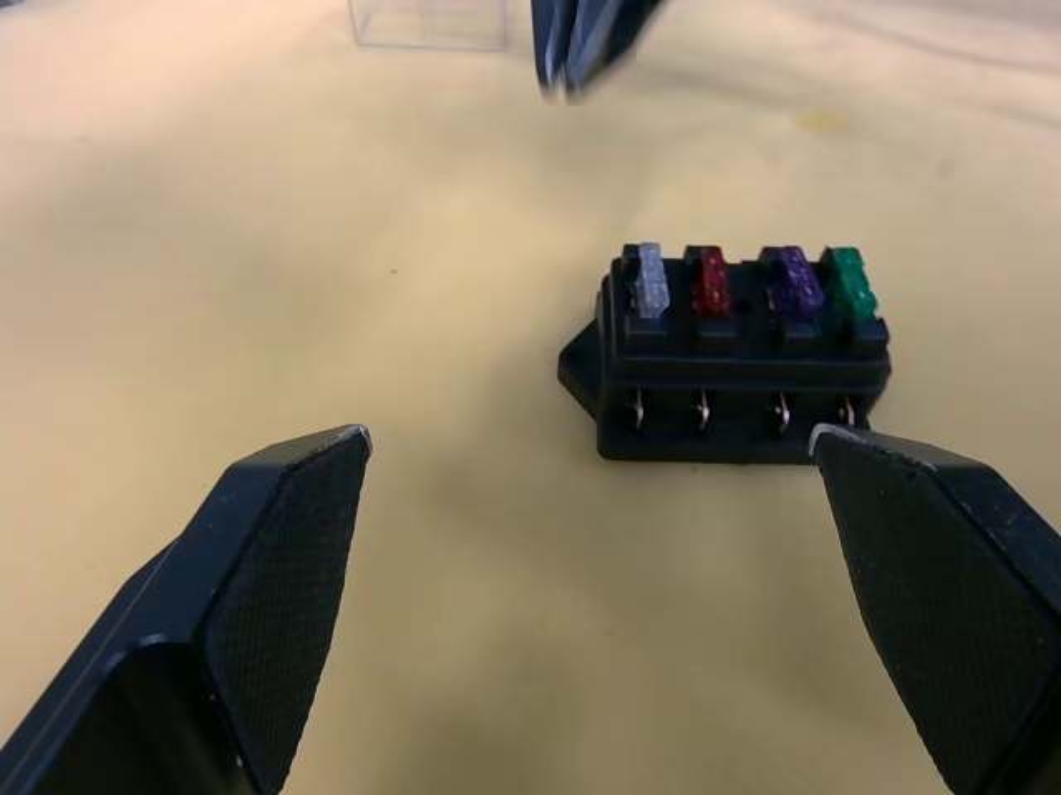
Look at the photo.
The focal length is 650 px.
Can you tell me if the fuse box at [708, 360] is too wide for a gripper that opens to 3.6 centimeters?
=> Yes.
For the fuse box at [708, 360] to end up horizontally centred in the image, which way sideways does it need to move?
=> Left.
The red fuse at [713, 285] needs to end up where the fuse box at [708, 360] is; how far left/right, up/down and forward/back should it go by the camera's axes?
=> 0.3 centimeters to the left / 1.7 centimeters down / 0.6 centimeters back.
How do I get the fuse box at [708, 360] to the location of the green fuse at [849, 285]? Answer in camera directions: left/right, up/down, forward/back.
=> 3.1 centimeters to the right / 1.6 centimeters up / 0.2 centimeters forward.
